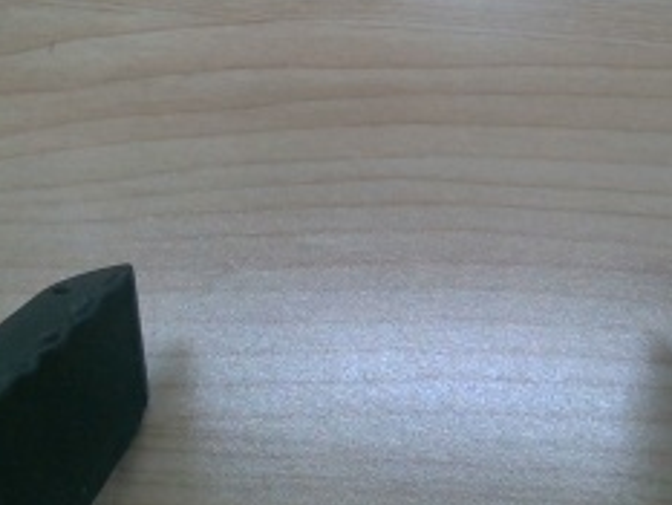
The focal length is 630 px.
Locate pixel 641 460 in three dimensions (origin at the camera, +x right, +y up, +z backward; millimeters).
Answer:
(48, -32, -95)

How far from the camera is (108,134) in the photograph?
12.9 cm

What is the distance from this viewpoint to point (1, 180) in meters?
0.125

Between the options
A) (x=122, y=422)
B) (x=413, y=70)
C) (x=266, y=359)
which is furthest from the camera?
(x=413, y=70)

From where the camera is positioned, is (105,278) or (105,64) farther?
(105,64)

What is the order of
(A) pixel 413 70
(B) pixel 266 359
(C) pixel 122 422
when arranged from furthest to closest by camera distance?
(A) pixel 413 70 → (B) pixel 266 359 → (C) pixel 122 422

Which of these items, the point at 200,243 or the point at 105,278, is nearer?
the point at 105,278

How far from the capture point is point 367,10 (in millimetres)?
142

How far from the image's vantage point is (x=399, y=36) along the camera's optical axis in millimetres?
138

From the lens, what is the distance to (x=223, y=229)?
4.63 inches

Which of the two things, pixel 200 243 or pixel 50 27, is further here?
pixel 50 27

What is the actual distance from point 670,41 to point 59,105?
132mm

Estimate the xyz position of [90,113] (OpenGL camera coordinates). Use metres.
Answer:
(-0.050, 0.028, -0.132)

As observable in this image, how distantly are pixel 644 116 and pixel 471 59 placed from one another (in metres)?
0.038

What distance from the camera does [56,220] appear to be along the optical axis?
0.394 ft

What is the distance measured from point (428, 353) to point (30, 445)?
6.1 cm

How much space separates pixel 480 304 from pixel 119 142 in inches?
3.05

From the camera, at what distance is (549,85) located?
0.130 m

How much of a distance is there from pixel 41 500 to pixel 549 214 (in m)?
0.092

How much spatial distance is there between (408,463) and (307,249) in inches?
1.62

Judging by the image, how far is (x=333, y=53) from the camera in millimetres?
136

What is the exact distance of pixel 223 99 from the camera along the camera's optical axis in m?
0.132

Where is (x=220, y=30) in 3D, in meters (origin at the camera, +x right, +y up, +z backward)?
(-0.025, 0.049, -0.141)
